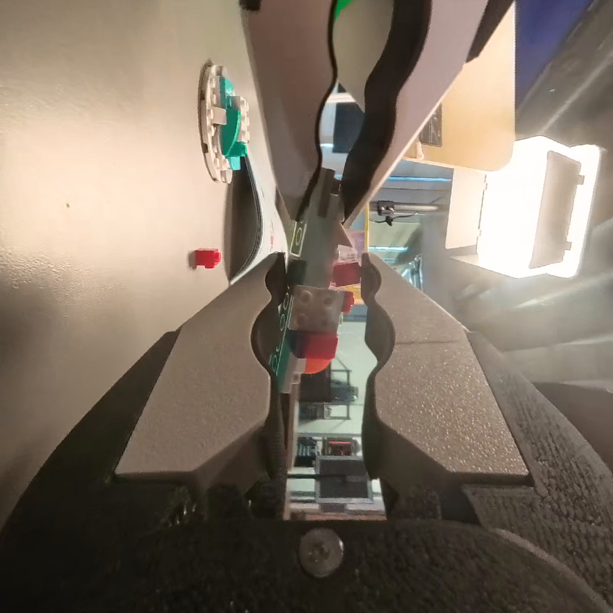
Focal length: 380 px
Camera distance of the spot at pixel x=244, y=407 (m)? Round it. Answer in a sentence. The spot at pixel x=244, y=407 sits about 0.08 metres away.
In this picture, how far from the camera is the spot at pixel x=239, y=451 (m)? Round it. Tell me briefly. 0.07 metres.
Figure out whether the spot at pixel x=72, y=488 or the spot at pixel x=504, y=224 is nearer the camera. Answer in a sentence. The spot at pixel x=72, y=488 is in front.
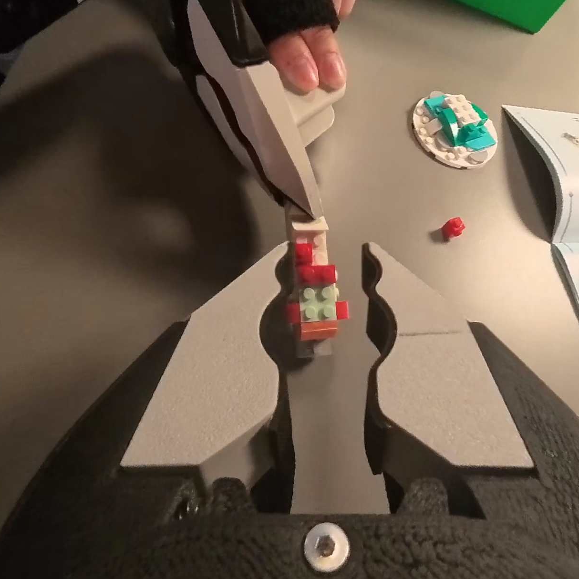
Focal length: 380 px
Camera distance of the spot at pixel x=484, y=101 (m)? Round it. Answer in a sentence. The spot at pixel x=484, y=101 sits about 0.27 metres away.
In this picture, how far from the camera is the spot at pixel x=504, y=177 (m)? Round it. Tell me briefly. 0.25 metres.
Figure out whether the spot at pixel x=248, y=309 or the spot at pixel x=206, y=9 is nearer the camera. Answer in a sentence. The spot at pixel x=248, y=309 is in front.
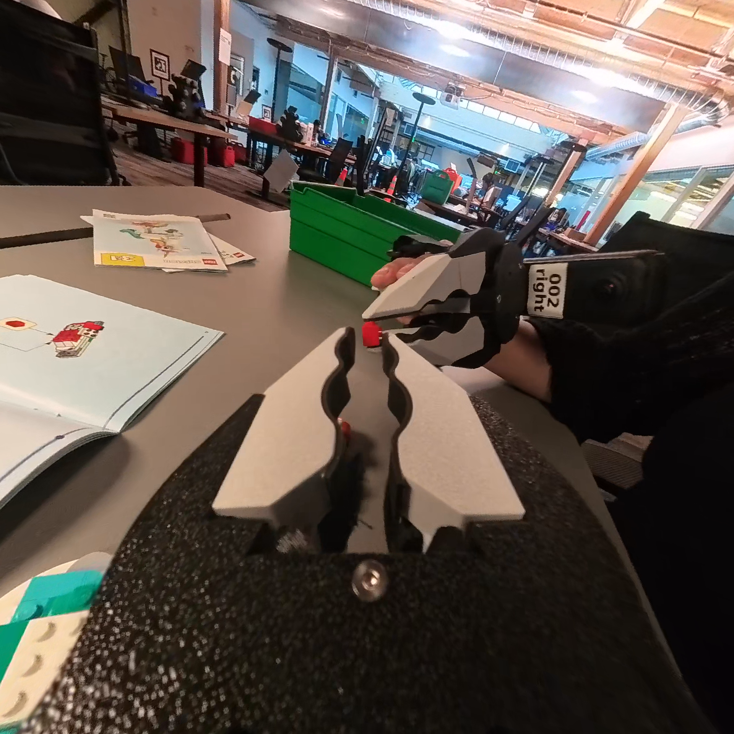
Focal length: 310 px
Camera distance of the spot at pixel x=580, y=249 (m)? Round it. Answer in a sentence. The spot at pixel x=580, y=249 sits about 3.94 metres away.
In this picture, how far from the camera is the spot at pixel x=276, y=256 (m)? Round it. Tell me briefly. 0.49 metres.
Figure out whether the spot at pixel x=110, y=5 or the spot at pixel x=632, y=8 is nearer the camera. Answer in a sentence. The spot at pixel x=632, y=8 is in front.
